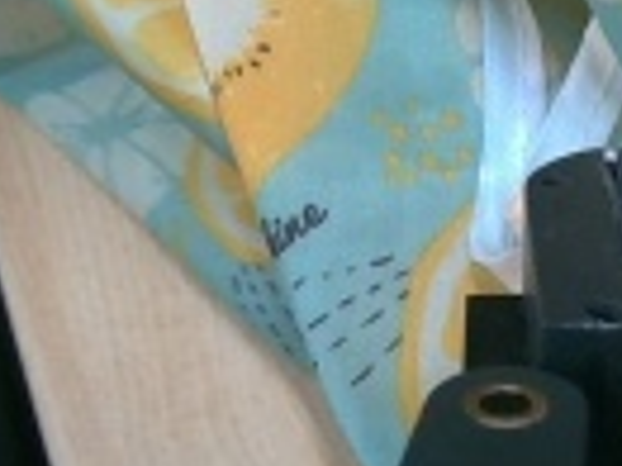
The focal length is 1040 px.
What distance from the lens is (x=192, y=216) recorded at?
6.62 inches

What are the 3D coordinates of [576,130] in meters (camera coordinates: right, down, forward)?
(0.032, -0.012, 0.121)

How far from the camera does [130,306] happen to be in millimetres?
172

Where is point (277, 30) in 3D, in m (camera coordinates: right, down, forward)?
(-0.004, -0.028, 0.145)

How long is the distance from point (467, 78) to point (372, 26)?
0.015 m

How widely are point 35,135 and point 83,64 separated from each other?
0.017 meters

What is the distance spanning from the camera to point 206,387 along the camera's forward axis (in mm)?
160

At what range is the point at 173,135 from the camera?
0.571 feet

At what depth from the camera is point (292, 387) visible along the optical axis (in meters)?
0.156

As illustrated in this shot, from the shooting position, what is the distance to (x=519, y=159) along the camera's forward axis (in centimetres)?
12.3

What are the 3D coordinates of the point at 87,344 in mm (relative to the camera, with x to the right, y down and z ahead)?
(-33, 17, 171)

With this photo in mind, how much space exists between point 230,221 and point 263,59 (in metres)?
0.029

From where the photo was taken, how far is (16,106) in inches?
7.76

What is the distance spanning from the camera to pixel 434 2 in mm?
135

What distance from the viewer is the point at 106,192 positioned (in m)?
0.184
